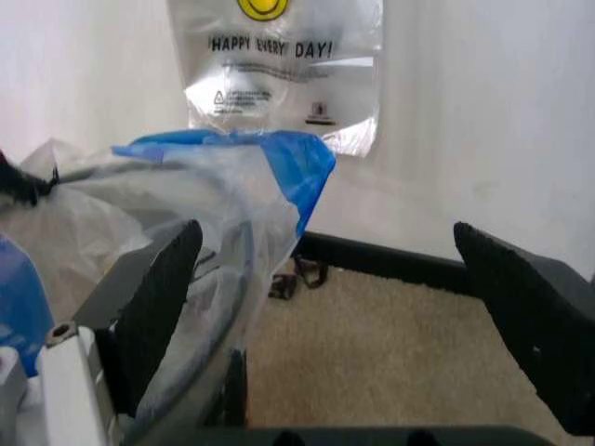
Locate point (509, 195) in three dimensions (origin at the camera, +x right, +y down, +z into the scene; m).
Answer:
(0.316, -0.033, 0.441)

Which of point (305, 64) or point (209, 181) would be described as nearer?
point (209, 181)

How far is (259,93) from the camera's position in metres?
0.48

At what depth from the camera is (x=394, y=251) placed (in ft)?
1.75

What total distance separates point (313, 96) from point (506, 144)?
271 millimetres

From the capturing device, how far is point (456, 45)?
15.18 inches

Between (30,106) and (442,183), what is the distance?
0.86 m

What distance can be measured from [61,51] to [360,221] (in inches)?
24.50

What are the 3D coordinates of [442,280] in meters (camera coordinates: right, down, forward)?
(0.256, 0.071, 0.525)

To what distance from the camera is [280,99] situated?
45.0 cm

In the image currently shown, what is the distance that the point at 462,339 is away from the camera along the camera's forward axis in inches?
18.34

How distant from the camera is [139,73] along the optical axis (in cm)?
54.9

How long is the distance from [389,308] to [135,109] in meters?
0.55

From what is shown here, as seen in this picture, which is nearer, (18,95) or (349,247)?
(349,247)

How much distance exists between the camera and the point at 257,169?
227 millimetres

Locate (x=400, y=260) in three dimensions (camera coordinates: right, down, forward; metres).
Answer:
(0.187, 0.047, 0.537)

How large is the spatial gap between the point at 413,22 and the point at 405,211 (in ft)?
0.70

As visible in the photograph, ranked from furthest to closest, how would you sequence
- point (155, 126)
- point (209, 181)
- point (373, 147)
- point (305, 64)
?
point (155, 126), point (373, 147), point (305, 64), point (209, 181)

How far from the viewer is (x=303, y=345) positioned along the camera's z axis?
0.48 m

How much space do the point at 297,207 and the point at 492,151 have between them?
34.2cm

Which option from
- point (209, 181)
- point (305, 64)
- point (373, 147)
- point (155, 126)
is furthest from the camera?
point (155, 126)

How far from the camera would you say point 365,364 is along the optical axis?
0.45 m

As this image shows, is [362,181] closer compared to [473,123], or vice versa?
[473,123]
